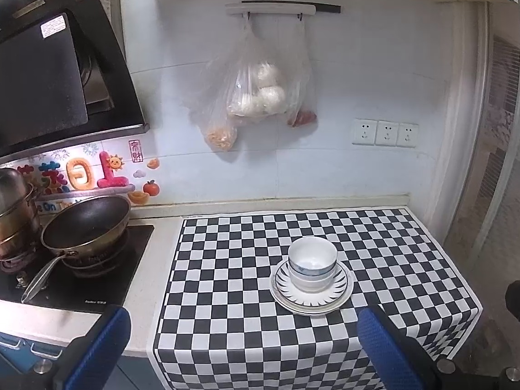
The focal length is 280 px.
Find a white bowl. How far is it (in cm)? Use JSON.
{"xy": [312, 257], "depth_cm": 68.7}
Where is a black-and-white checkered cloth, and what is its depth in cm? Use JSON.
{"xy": [226, 348], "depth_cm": 60.8}
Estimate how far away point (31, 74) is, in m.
0.55
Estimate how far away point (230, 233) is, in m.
0.98
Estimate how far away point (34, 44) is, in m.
0.48
